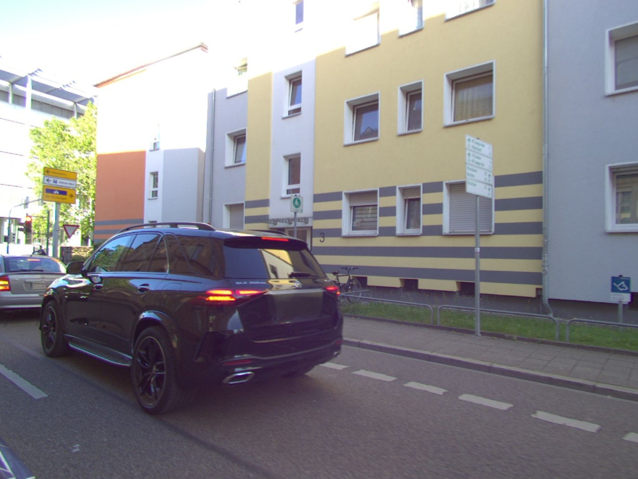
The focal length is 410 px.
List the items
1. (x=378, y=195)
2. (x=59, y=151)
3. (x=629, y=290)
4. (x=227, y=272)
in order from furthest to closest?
(x=59, y=151), (x=378, y=195), (x=629, y=290), (x=227, y=272)

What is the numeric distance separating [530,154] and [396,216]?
3.57m

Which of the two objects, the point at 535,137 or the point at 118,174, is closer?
the point at 535,137

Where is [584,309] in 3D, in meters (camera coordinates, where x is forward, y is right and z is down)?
(8.72, 5.64, 1.45)

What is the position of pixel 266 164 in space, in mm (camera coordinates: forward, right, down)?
(14805, -1893, -2642)

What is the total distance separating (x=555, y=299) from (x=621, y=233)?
1.80 m

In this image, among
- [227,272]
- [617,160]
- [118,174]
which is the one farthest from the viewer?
[118,174]

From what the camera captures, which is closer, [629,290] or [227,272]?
[227,272]

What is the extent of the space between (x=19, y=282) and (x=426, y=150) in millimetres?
9850

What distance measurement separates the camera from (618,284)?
7806mm

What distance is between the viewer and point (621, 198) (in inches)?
343

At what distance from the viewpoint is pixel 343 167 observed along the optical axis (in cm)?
1266

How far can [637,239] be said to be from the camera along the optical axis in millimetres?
8023

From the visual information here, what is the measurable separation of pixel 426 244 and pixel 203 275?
8232 millimetres

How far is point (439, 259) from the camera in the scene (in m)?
10.6

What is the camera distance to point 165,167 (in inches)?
913

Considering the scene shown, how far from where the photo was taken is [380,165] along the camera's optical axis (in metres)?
11.8

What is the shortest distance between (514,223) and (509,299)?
175 centimetres

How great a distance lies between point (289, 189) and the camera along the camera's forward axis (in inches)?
567

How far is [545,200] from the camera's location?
360 inches

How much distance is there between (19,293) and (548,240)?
36.6 feet

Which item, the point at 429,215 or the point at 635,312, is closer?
the point at 635,312

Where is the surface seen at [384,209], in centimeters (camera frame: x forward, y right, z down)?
(1169, 187, -84)
